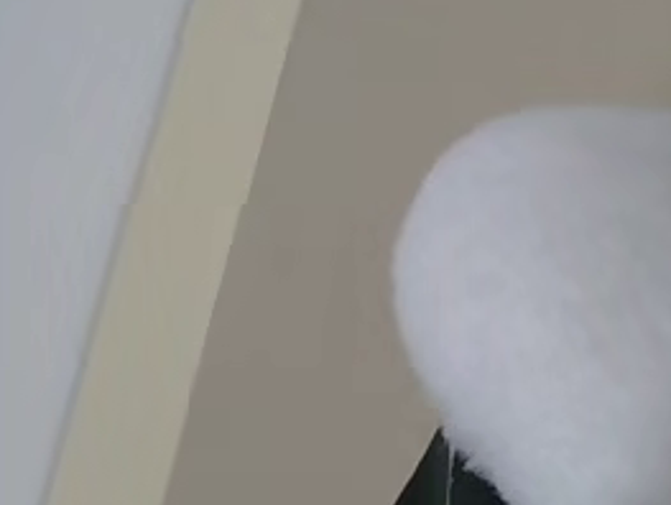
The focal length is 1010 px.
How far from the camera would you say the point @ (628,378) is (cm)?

5.9

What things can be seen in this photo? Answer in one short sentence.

A fuzzy white rounded object, a plain brownish-grey surface, a pale yellowish strip, a light grey area and a small dark shape.

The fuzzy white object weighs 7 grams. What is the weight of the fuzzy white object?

7 grams

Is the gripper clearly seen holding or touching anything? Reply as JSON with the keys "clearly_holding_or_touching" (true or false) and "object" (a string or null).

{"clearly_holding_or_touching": false, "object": null}

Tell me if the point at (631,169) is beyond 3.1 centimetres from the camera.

yes

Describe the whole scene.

A fuzzy, white, rounded object fills much of the right side of the view, with a small dark shape below it at the bottom edge. Behind it is a plain brownish-grey surface. On the left, a pale yellowish strip runs diagonally beside a light grey area.

